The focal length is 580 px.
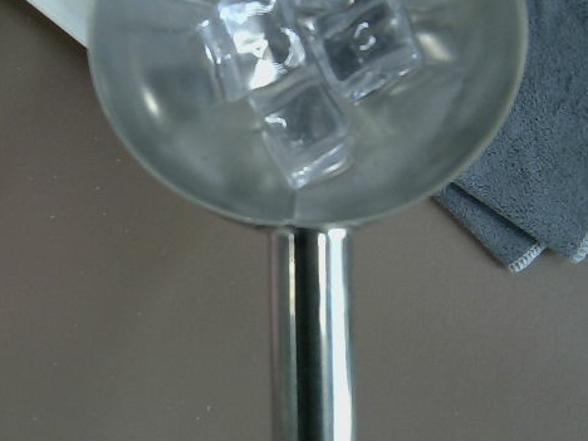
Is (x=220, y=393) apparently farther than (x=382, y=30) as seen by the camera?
Yes

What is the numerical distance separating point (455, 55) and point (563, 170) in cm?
16.0

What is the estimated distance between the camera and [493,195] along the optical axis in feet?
0.96

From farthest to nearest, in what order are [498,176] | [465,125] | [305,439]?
[498,176], [465,125], [305,439]

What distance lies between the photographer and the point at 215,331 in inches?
12.10

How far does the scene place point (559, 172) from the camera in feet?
0.96

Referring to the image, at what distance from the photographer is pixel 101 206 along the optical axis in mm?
303

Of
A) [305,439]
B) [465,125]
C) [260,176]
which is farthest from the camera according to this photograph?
[465,125]

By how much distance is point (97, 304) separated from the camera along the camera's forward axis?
0.31m

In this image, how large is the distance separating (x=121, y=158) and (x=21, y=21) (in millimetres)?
88

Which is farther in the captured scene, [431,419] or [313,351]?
[431,419]

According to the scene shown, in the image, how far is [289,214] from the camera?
0.438 ft

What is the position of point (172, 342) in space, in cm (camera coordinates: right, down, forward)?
(-6.5, 6.5, 30.8)

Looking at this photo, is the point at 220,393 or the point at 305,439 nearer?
the point at 305,439

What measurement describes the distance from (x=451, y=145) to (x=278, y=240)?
0.224 feet

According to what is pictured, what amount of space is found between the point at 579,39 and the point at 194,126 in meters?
0.23

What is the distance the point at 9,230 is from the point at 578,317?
0.30 m

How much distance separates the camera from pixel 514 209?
29.3 centimetres

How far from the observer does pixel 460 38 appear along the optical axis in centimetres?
16.4

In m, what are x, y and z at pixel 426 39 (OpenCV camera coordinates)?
(0.034, -0.047, 0.154)

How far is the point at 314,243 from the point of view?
111mm

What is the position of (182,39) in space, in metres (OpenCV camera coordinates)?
(-0.028, -0.045, 0.144)
